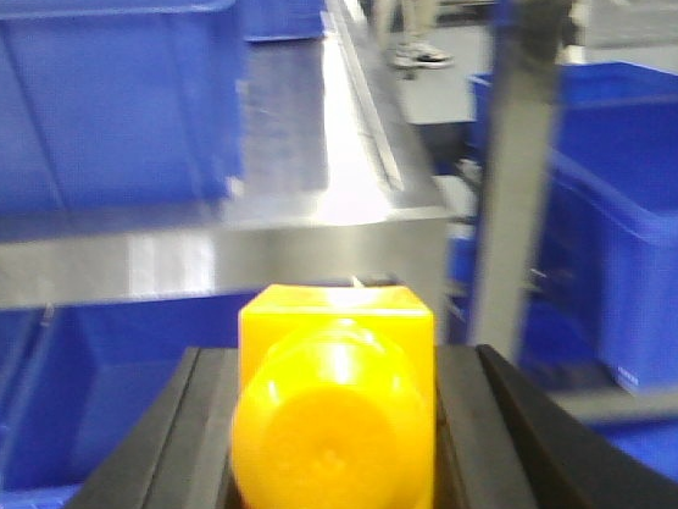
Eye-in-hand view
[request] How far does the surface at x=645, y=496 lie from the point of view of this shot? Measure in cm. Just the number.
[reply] 7.0
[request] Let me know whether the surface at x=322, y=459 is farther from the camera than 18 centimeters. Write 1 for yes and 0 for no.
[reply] 0
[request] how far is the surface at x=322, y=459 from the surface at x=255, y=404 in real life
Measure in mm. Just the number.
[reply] 12
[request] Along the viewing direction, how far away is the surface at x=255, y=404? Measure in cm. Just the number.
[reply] 8.2
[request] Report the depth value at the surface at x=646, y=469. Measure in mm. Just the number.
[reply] 78
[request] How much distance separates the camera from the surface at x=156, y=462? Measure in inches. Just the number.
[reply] 3.3
